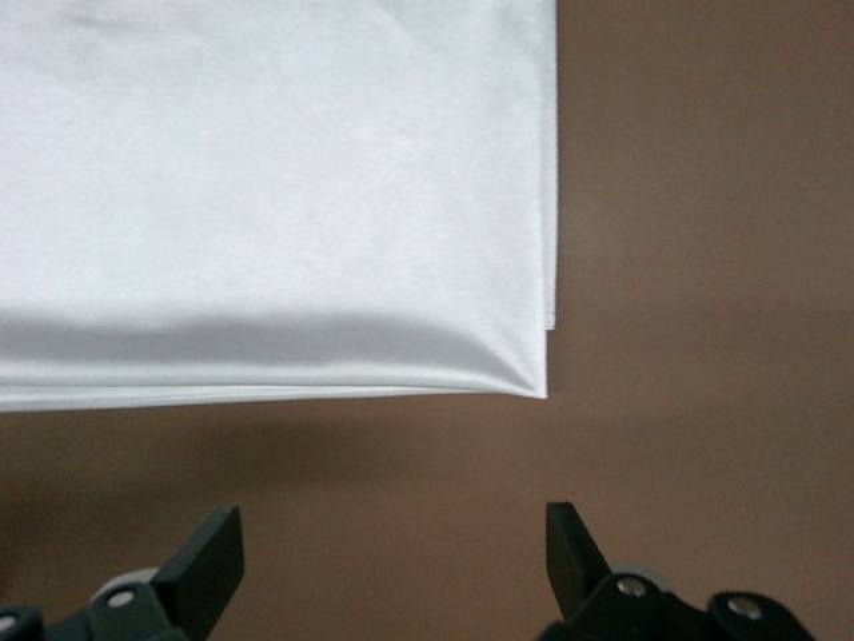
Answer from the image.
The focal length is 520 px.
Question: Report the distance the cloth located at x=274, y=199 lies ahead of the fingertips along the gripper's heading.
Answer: 14.1 centimeters.

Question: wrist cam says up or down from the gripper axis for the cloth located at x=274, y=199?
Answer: Up.

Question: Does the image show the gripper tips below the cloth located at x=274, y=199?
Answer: Yes.

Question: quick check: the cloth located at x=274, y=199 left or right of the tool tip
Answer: Left.

